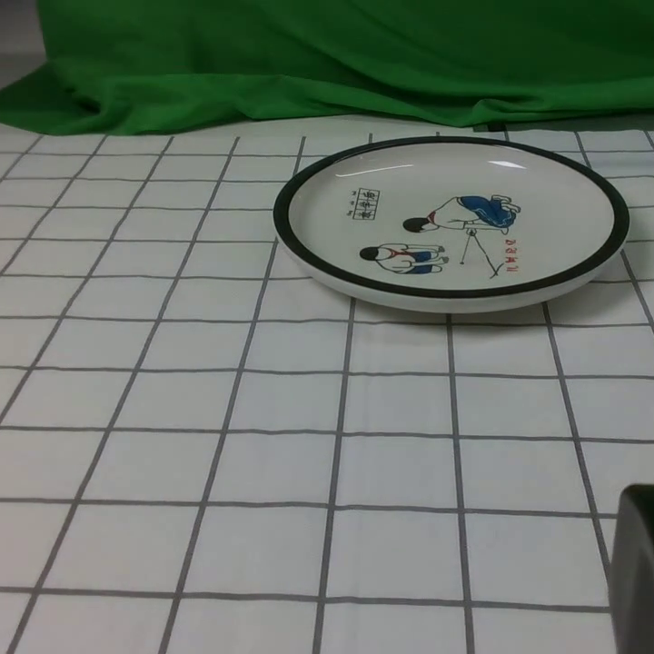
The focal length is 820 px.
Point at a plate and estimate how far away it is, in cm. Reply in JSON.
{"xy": [437, 223], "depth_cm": 46.3}
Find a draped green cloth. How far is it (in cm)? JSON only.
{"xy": [163, 64], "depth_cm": 61.5}
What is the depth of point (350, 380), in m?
0.361
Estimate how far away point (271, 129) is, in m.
0.596
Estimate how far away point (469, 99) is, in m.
0.594
